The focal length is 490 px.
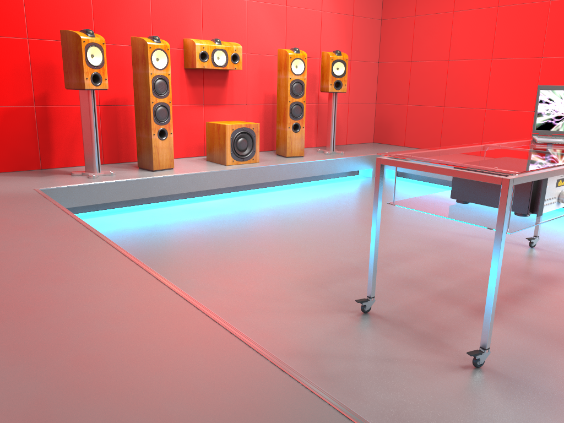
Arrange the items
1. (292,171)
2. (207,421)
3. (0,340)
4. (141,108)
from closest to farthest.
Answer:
(207,421)
(0,340)
(141,108)
(292,171)

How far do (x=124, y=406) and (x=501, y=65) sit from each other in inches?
196

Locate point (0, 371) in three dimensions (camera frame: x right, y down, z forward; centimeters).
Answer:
(-69, 39, 120)

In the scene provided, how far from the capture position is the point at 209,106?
476cm

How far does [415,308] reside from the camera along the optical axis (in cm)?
216

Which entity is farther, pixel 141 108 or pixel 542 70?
pixel 542 70

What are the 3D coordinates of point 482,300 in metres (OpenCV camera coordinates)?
(0.93, 0.41, 2.26)

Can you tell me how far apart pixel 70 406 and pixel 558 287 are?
2.29 meters

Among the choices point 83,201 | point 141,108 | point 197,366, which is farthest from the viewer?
point 141,108

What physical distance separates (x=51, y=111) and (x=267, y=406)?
3.56 meters

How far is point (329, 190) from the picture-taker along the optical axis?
4599 mm

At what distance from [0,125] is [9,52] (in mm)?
548

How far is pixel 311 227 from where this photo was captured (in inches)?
133

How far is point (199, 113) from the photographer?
4711mm

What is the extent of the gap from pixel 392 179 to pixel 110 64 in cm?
297

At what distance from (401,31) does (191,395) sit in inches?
219

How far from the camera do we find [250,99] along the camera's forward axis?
5047 millimetres

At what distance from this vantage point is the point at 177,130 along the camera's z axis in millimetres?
4606

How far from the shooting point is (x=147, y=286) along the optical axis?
1.72m

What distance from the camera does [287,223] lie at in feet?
11.3

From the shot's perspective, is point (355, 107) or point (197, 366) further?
point (355, 107)

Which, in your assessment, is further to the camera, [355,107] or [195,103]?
[355,107]

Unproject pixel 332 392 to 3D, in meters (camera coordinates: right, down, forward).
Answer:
(0.16, 0.58, 1.56)
